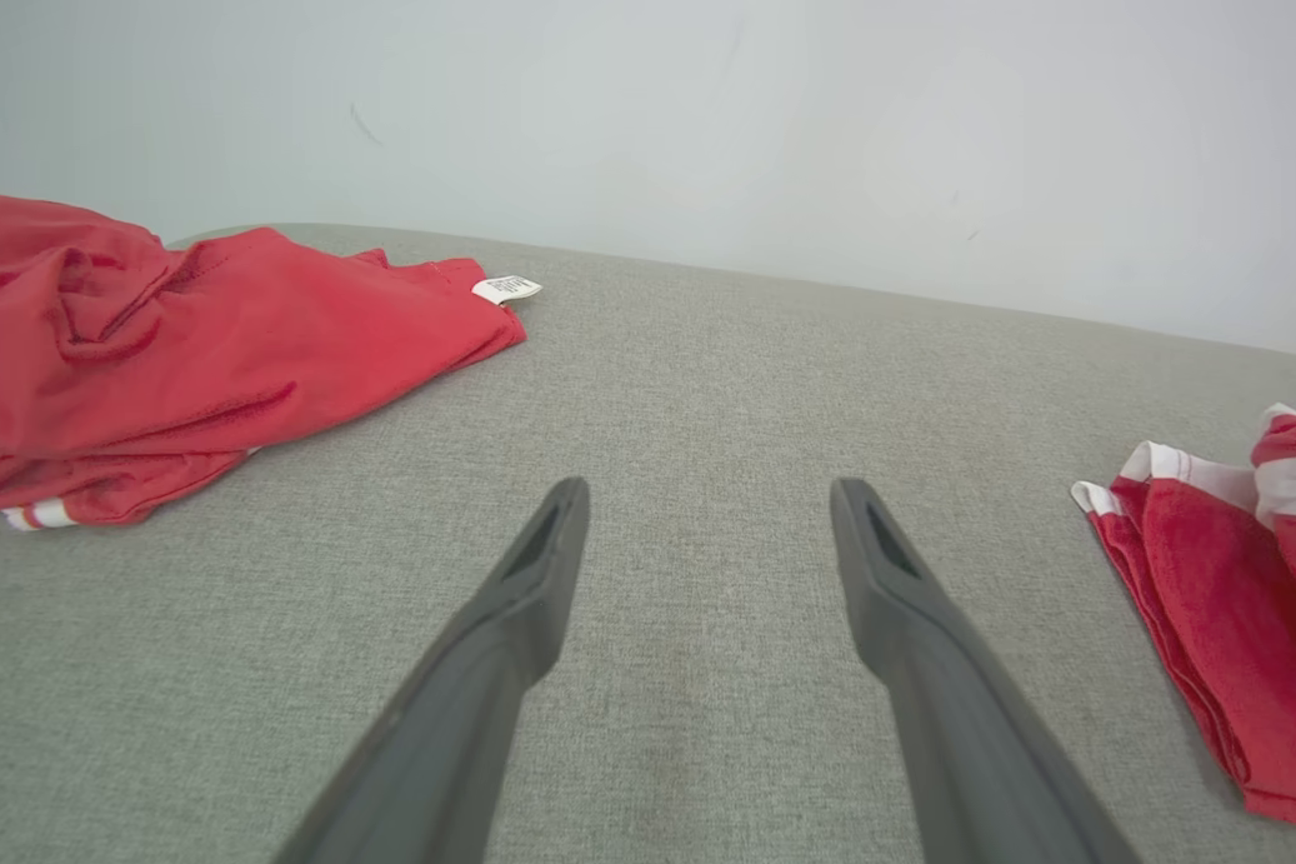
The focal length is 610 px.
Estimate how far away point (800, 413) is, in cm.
30.0
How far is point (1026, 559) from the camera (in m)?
0.254
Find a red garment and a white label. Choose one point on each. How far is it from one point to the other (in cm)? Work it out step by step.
Red garment: at (118, 358), depth ≈ 21.2 cm
White label: at (506, 289), depth ≈ 33.2 cm
Offset across the image ≈ 11.6 cm
Depth offset = 33.2 - 21.2 = 12.0 cm
Distance = √(offset across the image² + depth offset²) = √(11.6² + 12.0²) = 16.7 cm
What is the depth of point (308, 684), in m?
0.182
